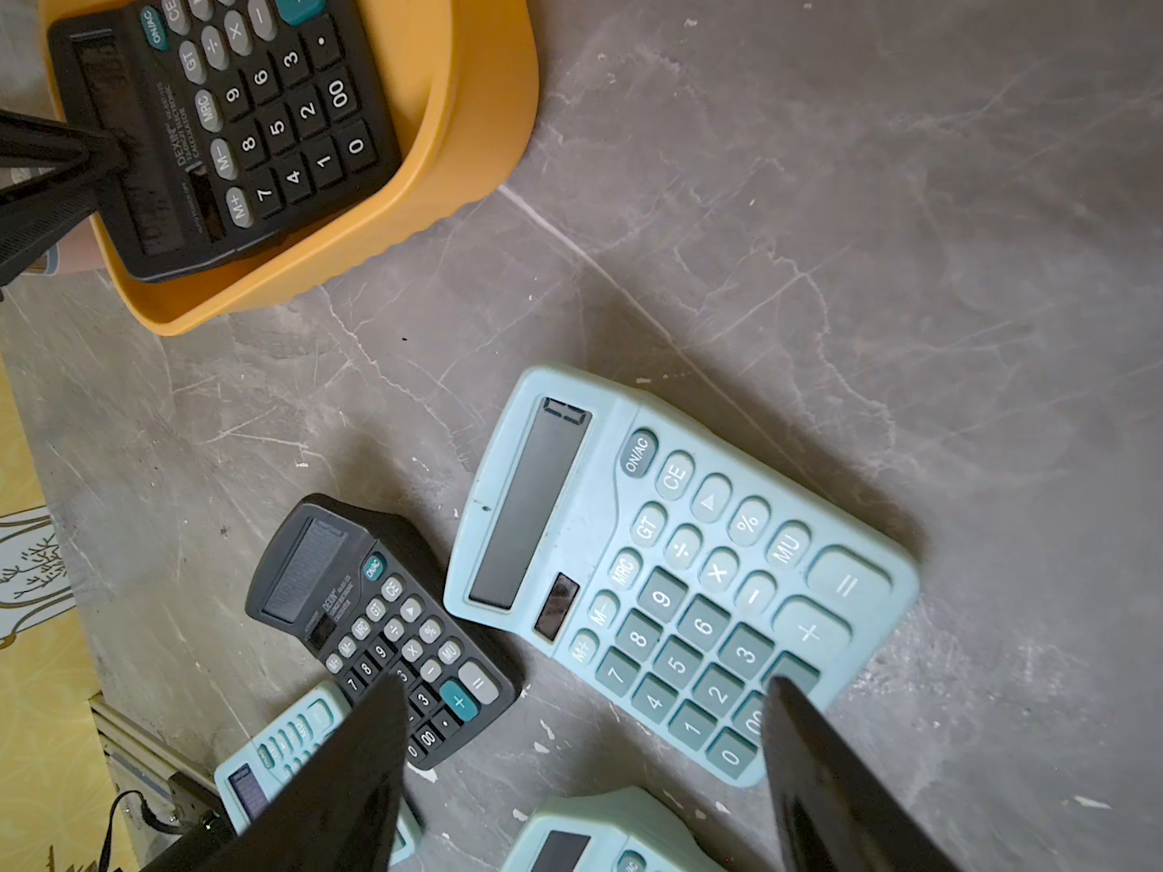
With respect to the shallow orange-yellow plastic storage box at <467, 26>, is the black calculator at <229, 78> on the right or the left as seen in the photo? Left
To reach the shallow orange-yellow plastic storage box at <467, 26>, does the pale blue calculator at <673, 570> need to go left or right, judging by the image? Left
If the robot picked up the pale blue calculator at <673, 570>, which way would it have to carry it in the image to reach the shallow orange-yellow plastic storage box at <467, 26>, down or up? Up
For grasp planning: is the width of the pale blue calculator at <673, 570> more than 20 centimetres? No
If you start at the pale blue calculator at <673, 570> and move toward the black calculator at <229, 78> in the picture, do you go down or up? Up
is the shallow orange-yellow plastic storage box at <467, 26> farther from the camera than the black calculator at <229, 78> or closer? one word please Closer
